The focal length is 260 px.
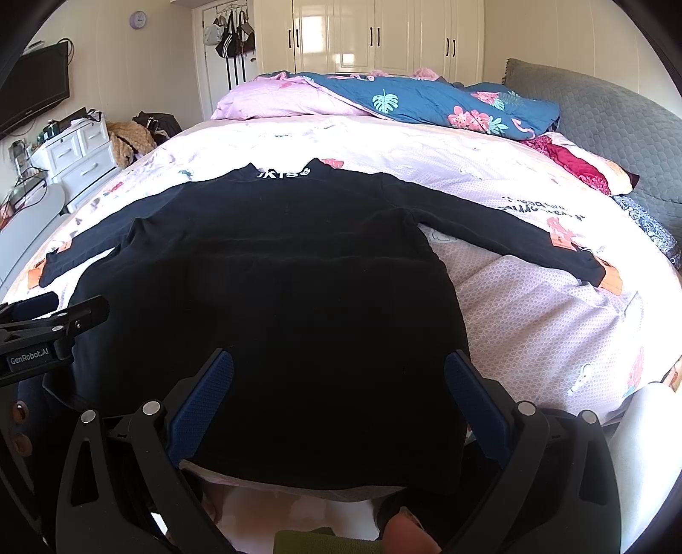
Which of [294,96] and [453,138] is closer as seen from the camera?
[453,138]

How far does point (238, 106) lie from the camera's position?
104.6cm

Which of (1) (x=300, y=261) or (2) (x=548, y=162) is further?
(2) (x=548, y=162)

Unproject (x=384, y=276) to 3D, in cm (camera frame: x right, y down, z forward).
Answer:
(3.7, -0.3, 21.2)

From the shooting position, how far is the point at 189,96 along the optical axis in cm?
223.0

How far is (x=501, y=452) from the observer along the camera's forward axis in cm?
5.5

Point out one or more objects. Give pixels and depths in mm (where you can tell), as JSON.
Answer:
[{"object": "grey headboard cushion", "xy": [597, 115]}, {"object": "blue floral quilt", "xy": [431, 105], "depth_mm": 855}, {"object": "pink pillow", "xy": [273, 100], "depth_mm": 1026}, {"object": "pink printed bedsheet", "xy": [533, 307], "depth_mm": 186}]

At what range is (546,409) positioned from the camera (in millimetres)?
127

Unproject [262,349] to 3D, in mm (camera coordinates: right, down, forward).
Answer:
(-53, 48, 171)

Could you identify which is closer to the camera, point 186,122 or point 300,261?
point 300,261

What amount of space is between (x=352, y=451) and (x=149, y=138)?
2.093 meters

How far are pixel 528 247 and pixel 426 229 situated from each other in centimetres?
13.9

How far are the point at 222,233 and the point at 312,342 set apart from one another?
19.5 centimetres

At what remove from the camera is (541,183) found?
0.429m

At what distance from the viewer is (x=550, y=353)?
15.6 cm

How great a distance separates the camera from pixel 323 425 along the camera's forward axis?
0.449 feet

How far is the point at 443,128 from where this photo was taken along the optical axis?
2.969ft

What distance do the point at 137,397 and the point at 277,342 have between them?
0.129m
